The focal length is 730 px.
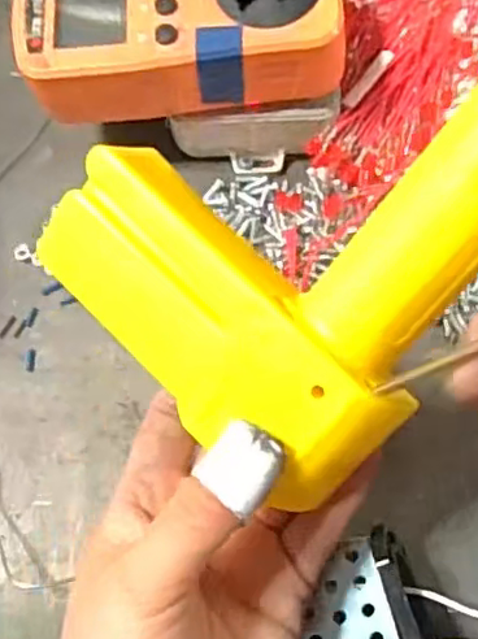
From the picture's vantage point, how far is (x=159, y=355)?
0.711ft

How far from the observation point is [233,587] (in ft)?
0.719

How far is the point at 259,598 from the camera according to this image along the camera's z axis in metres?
0.219

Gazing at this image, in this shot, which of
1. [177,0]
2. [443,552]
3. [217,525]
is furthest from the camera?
[177,0]

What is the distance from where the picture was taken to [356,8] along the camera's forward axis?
1.138ft

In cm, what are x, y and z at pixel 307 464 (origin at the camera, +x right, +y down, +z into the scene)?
(1.9, 4.1, 20.2)

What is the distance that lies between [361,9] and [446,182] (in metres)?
0.190

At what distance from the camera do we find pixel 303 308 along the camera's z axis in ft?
0.681

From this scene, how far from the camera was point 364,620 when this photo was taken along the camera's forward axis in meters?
0.243

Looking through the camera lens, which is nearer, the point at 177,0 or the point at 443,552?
the point at 443,552

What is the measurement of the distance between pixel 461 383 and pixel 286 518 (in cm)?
8.4

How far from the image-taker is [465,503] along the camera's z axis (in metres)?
0.284

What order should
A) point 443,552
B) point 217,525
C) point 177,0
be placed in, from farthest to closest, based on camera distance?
point 177,0, point 443,552, point 217,525

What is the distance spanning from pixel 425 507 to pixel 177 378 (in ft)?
0.429

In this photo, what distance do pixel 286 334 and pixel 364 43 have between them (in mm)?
195

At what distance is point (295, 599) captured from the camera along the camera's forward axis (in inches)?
8.66

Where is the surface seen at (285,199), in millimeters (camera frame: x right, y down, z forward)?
(21, -52, 337)

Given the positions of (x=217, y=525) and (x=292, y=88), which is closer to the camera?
(x=217, y=525)

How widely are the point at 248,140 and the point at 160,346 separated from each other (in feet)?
0.497

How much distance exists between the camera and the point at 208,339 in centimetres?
20.9

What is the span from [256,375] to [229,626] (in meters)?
0.078

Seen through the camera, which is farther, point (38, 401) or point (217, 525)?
point (38, 401)

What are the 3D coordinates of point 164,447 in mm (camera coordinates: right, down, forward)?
(-24, 42, 235)
